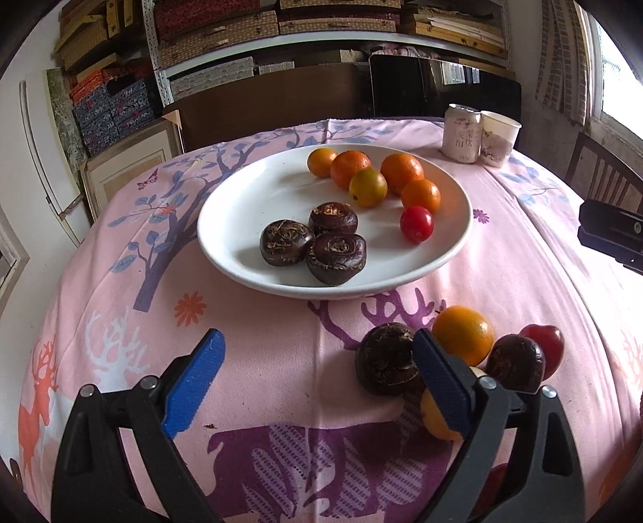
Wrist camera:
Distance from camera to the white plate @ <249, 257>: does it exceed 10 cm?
yes
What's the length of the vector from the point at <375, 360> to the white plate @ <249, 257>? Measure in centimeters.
13.1 cm
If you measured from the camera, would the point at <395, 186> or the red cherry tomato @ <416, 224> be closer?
the red cherry tomato @ <416, 224>
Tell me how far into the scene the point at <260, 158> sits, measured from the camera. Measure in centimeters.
38.3 cm
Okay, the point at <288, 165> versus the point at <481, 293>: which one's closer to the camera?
the point at <481, 293>
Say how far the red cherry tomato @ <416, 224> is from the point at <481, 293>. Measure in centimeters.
7.6 cm
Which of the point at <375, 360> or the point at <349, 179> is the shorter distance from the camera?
the point at <375, 360>
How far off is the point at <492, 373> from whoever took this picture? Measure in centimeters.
10.5 cm
